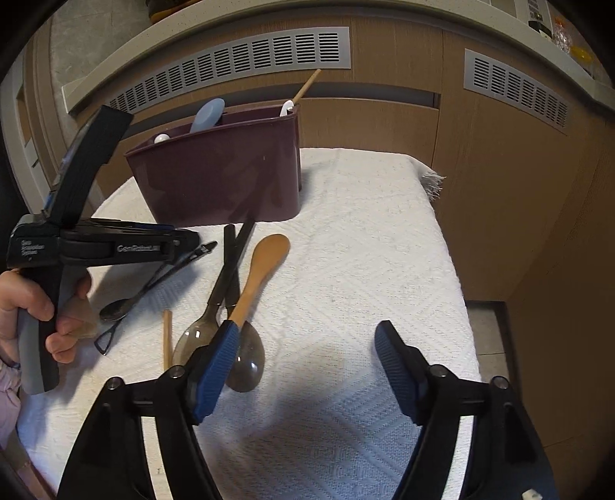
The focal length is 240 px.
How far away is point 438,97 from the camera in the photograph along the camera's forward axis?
10.93 inches

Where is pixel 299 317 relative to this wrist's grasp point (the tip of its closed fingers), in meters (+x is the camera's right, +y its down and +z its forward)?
(-0.006, 0.002, 0.029)

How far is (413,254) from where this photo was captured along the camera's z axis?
0.192 m

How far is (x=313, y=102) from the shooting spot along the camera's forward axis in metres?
0.336

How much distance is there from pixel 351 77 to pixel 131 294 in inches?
16.50

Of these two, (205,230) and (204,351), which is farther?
(205,230)

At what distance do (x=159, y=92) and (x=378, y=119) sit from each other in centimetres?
44.6

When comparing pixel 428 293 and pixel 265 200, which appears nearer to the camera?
pixel 428 293

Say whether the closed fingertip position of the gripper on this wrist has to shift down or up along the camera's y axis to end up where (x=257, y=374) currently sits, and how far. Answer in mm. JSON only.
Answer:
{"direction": "down", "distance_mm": 31}

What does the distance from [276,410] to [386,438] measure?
0.210 feet

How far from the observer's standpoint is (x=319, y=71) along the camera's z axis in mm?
195

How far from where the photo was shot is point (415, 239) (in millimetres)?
205

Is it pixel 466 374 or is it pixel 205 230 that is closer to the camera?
pixel 466 374

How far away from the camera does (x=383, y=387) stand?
11.9cm

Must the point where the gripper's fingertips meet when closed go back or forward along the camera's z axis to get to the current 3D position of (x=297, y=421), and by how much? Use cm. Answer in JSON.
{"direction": "back", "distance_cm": 2.0}

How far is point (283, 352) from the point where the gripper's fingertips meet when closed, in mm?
28

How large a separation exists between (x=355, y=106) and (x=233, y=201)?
27.2 centimetres

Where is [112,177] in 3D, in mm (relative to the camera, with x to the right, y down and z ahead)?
(-591, -257, 508)

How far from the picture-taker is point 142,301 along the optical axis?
0.570 ft

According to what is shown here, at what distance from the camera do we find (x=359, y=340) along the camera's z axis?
14.2 cm

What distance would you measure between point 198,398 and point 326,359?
89 millimetres

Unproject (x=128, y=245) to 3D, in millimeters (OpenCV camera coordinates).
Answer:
(-108, -10, 114)

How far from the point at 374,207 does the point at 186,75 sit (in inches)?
16.93

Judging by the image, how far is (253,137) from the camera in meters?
0.173

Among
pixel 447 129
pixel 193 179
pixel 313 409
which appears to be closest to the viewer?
pixel 313 409

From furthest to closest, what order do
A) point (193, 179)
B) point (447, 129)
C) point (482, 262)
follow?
1. point (482, 262)
2. point (447, 129)
3. point (193, 179)

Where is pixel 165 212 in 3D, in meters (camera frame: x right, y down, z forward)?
(-0.159, -0.056, 0.230)
